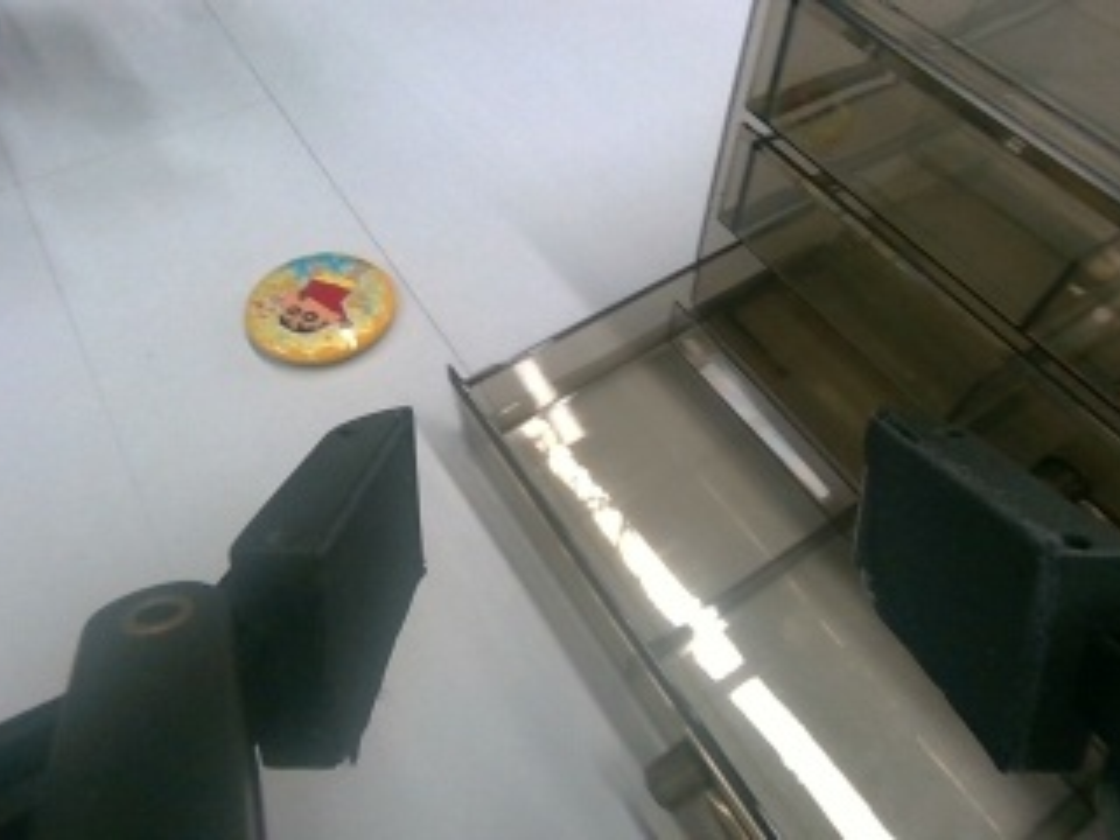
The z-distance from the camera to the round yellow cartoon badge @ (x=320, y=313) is twenty-two centimetres.
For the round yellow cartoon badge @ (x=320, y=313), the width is four centimetres.
